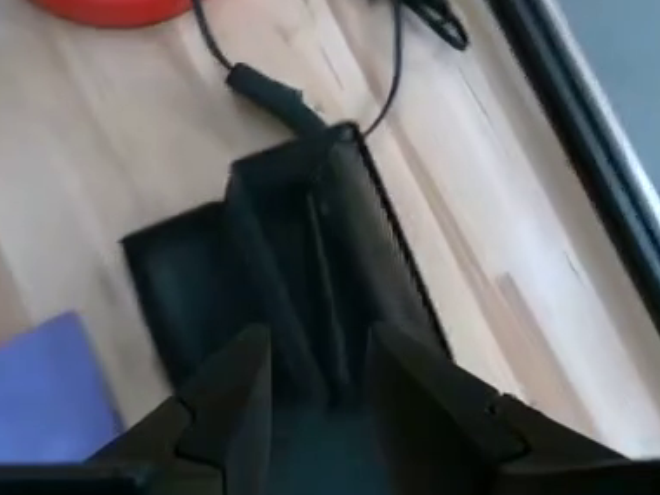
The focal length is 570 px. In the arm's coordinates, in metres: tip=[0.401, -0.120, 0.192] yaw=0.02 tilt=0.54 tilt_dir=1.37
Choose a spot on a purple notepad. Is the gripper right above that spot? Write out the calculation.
Purple notepad: pixel (21, 396)
Going straight down, the gripper lands at: (244, 347)
Gap right in the picture ≈ -0.112 m
Gap up in the picture ≈ -0.025 m
Picture right, in the arm's axes = (cos(yaw), sin(yaw)) = (cos(0.02), sin(0.02)) = (1.000, 0.020)
Picture up, in the arm's axes = (-sin(yaw), cos(yaw)) = (-0.020, 1.000)
Move = gap right × picture right + gap up × picture up = -0.112 × (1.000, 0.020) + (-0.025) × (-0.020, 1.000) = (-0.112, -0.027) m
Target = tip + move = (0.401, -0.120) + (-0.112, -0.027) = (0.289, -0.147) m
Length of the move = √((-0.112)² + (-0.027)²) = 0.115 m
Lined up (within 0.02 m)? 0.115 ≥ 0.02, so no
